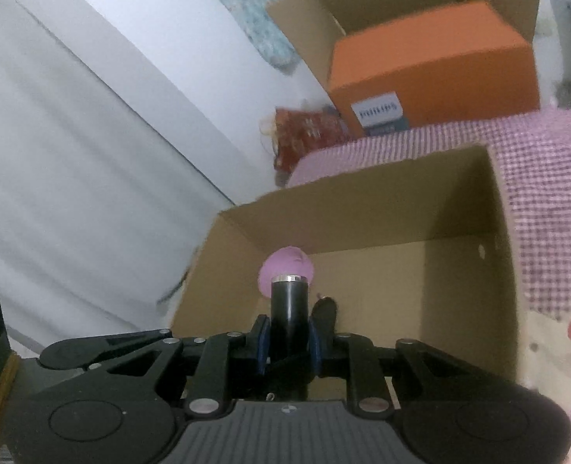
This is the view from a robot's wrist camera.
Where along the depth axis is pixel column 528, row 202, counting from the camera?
23.0 cm
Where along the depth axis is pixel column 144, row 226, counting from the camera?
104.6 cm
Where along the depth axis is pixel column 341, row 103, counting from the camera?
52.6 cm
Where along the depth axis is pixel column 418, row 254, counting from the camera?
27.8 cm
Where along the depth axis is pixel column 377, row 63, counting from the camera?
46.7 cm
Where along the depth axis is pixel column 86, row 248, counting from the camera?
85.8 cm
